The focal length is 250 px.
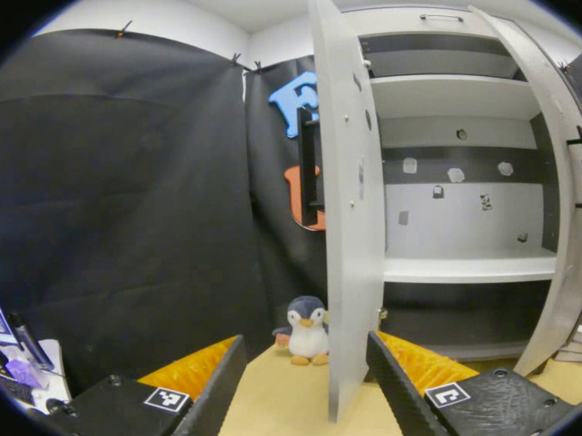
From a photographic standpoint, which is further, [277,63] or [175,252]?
[277,63]

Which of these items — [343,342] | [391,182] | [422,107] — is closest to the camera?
[343,342]

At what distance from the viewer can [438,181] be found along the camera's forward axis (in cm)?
57.3

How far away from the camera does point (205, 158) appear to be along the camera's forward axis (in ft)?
2.951

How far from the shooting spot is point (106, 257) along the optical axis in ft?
2.002

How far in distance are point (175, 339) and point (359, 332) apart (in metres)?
0.809

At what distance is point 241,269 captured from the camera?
1009mm

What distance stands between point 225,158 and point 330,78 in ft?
2.777

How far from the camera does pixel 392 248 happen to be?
65.3 centimetres

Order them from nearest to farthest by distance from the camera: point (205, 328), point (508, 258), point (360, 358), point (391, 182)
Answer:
point (360, 358)
point (508, 258)
point (391, 182)
point (205, 328)

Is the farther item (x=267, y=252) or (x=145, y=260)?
(x=267, y=252)

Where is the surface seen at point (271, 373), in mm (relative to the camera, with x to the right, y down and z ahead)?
(-62, 471, 533)

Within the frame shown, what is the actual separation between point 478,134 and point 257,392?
0.973 meters

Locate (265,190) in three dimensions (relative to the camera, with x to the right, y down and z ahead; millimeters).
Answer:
(-115, -141, 1093)

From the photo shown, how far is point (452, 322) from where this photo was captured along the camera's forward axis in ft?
1.470

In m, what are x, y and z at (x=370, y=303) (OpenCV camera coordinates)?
(0.105, 0.130, 0.296)

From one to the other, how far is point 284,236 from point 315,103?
0.705m

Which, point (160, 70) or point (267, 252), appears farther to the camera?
point (267, 252)

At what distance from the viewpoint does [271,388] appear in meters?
0.465

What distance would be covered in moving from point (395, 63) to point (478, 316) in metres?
0.813

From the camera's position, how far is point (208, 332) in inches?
33.56

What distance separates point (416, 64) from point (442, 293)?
0.741m

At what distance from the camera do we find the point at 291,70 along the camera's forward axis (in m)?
1.016
